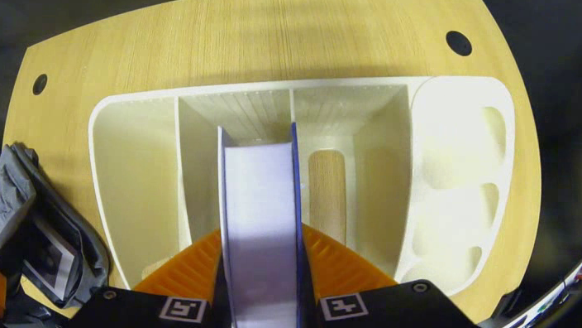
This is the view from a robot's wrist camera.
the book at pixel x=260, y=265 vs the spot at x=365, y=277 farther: the book at pixel x=260, y=265
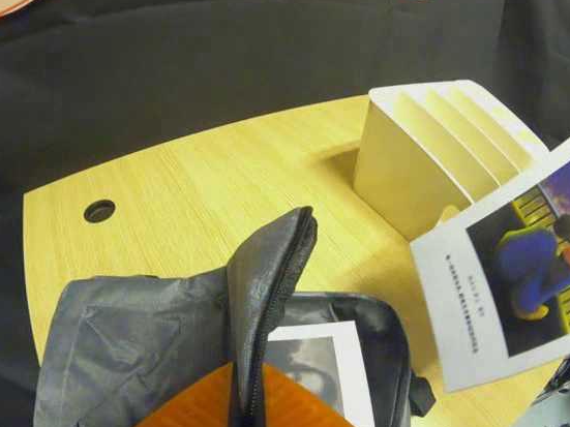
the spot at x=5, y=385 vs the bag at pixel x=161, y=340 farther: the spot at x=5, y=385
